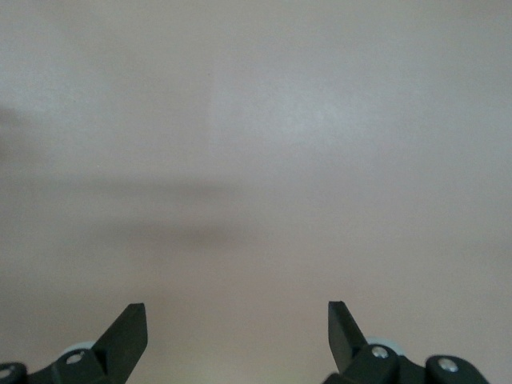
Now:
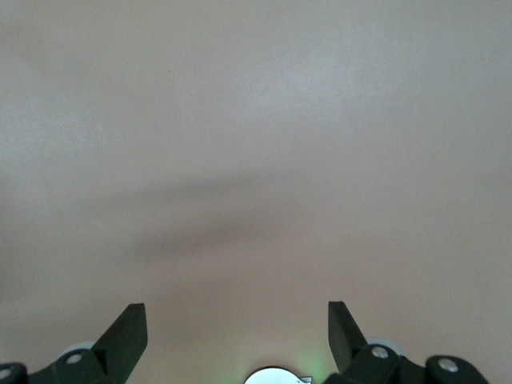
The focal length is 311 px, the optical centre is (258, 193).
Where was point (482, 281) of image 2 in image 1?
[470, 349]
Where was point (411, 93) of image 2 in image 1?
[440, 151]
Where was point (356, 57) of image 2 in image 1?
[396, 104]
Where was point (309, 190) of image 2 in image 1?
[321, 224]
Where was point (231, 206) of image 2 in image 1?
[239, 225]
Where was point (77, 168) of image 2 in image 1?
[84, 150]
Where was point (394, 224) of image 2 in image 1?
[397, 276]
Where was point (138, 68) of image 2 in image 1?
[176, 63]
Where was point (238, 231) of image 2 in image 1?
[240, 252]
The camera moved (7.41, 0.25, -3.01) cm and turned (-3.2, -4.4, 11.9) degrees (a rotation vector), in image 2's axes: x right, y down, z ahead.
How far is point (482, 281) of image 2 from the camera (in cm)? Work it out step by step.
In image 1: (470, 349)
Lens distortion: small
With the camera's turn undone = (470, 349) rotated by (3.2, 4.4, -11.9) degrees = (529, 286)
Disparity in x = 529 − 482 = 47 px
Pixels from centre = 529 − 258 = 271 px
Depth = (focal length × move right − pixels from centre × move ahead) / disparity = (311 × 7.41 − 271 × (-3.01)) / 47 = (2304.51 − (-815.71)) / 47 = 3120.22 / 47 = 66.4 cm
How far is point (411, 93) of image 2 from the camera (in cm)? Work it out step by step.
In image 1: (440, 151)
Lens distortion: small
With the camera's turn undone = (440, 151) rotated by (3.2, 4.4, -11.9) degrees = (461, 89)
Disparity in x = 461 − 411 = 50 px
Pixels from centre = 461 − 258 = 203 px
Depth = (focal length × move right − pixels from centre × move ahead) / disparity = (311 × 7.41 − 203 × (-3.01)) / 50 = (2304.51 − (-611.03)) / 50 = 2915.54 / 50 = 58.3 cm
